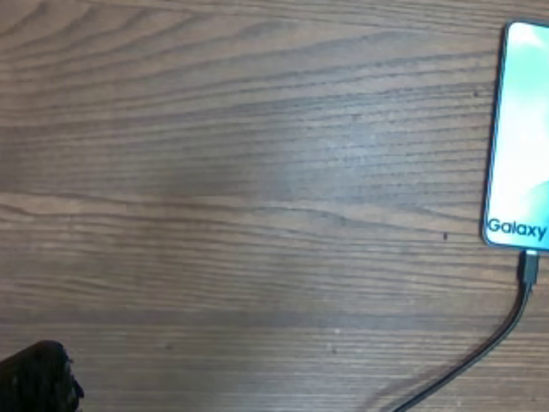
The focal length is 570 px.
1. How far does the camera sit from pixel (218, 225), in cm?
I'd estimate 38.0 centimetres.
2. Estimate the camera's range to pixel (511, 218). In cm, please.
About 37.4 centimetres.
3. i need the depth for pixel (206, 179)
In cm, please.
It's 37.9 centimetres away.
